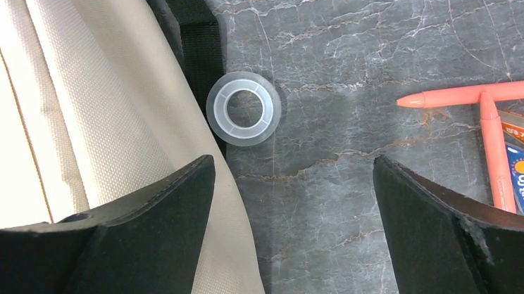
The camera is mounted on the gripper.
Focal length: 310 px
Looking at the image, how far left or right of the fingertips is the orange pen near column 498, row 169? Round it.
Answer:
Right: 13 centimetres.
